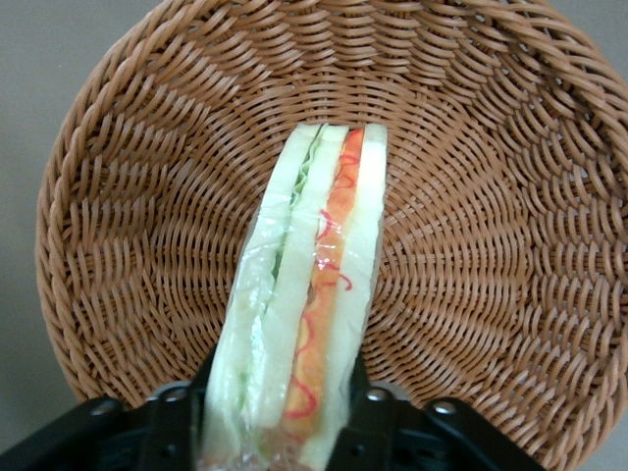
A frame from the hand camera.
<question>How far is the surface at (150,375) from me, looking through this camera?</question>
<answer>0.214 m</answer>
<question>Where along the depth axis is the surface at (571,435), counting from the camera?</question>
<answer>0.183 m</answer>
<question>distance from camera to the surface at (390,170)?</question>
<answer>0.207 m</answer>
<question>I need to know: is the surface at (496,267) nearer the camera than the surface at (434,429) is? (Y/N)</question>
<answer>N</answer>
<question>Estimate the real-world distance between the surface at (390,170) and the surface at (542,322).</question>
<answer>0.119 m</answer>
